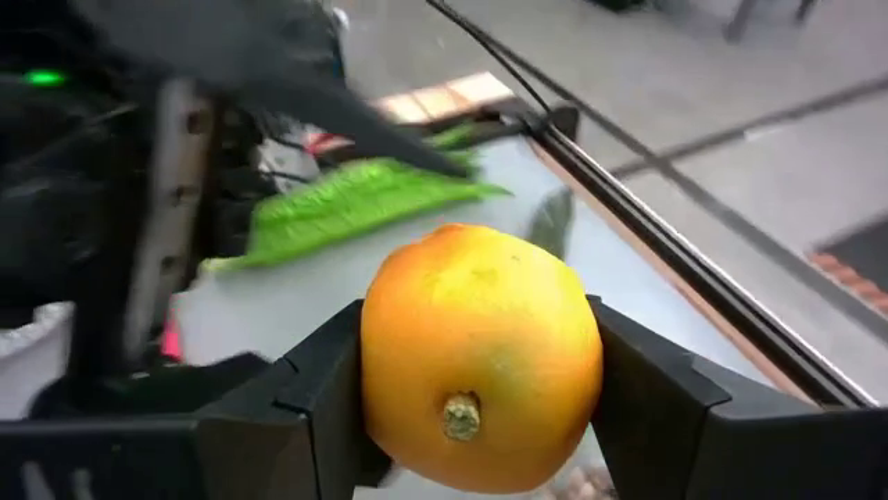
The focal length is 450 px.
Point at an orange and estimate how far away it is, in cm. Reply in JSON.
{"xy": [482, 340], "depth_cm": 7.5}
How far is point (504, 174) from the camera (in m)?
0.540
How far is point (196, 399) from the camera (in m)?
0.119
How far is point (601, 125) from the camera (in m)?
2.103
